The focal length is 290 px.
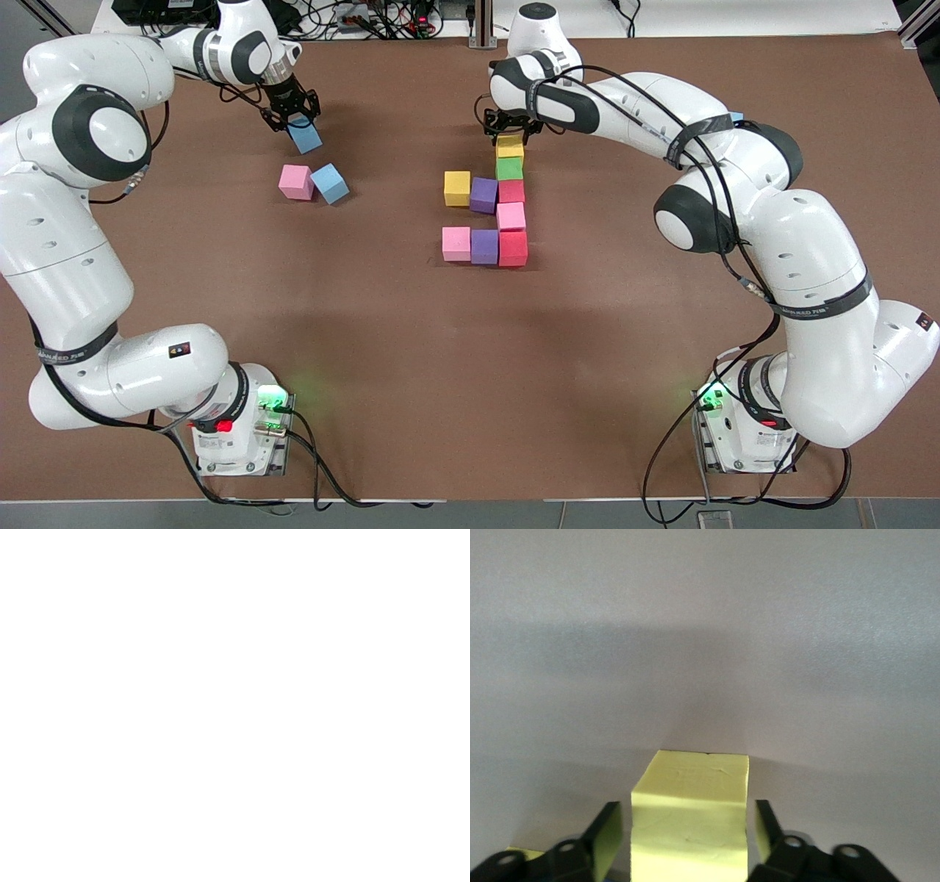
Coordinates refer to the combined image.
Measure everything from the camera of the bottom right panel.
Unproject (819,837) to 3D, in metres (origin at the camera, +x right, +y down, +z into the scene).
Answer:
(0.080, 0.093, 0.200)

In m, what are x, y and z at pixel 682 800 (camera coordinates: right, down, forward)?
(-0.012, 0.045, 0.136)

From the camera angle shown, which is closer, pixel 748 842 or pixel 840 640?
pixel 840 640

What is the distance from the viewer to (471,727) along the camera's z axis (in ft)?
0.692

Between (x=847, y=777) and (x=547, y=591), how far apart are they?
0.759ft

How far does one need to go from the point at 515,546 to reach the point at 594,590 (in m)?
0.057

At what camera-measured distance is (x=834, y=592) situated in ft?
0.539

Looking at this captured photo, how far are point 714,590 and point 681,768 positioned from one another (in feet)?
0.357

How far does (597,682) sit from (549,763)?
0.075 meters

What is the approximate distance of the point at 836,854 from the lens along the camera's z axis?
3.95 inches

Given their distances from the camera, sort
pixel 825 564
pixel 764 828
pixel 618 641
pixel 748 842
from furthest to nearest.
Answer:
1. pixel 748 842
2. pixel 618 641
3. pixel 825 564
4. pixel 764 828

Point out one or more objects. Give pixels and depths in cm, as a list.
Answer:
- yellow block (693, 815): 13.6 cm

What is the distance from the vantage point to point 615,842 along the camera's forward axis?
0.465ft

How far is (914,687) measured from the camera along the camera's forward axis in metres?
0.171

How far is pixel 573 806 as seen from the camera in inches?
8.52

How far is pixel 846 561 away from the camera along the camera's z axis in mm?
160

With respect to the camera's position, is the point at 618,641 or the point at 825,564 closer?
the point at 825,564

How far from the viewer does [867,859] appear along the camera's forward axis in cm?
9.7
